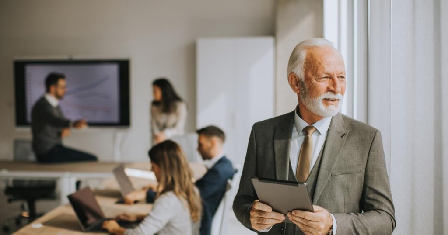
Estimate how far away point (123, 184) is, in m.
3.235
